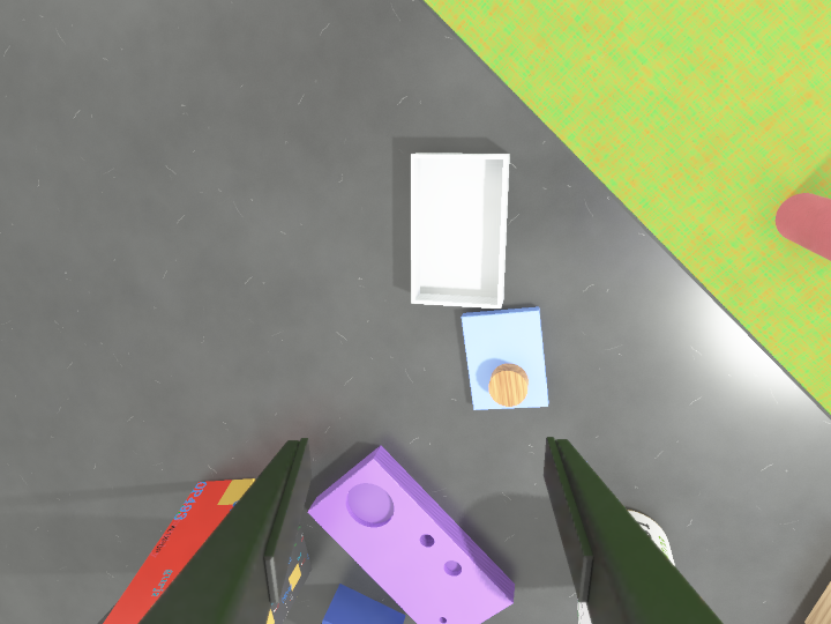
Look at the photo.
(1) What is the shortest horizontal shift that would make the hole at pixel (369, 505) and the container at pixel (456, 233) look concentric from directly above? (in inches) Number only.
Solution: 8.6
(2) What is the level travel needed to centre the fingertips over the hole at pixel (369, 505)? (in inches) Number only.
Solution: 8.5
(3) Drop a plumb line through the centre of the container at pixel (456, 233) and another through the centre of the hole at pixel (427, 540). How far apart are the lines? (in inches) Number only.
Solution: 9.2
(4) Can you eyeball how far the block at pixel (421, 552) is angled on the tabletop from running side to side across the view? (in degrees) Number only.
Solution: 46
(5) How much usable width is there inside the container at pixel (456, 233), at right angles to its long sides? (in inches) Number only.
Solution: 2.2
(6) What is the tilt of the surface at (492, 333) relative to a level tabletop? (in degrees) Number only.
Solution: 0
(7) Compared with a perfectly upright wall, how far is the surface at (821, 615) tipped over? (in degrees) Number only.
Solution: 0
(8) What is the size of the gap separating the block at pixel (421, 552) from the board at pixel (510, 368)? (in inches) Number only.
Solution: 3.1
